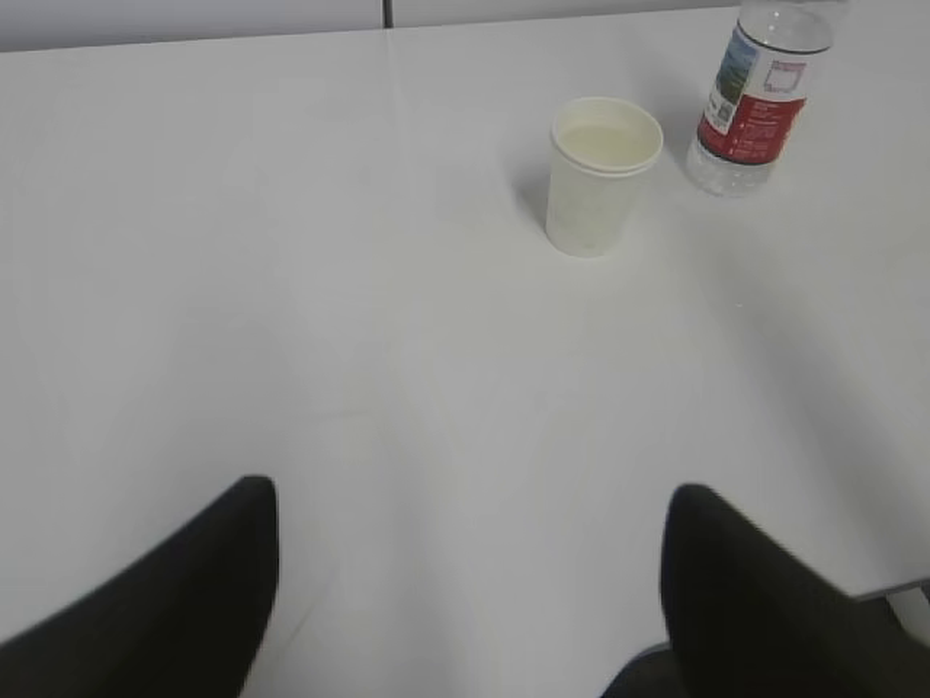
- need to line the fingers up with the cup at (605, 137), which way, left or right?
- Right.
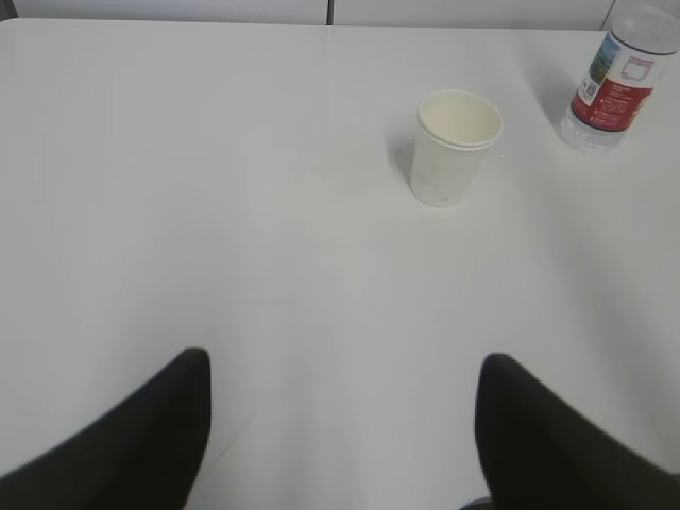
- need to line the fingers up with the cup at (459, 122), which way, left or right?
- Right.
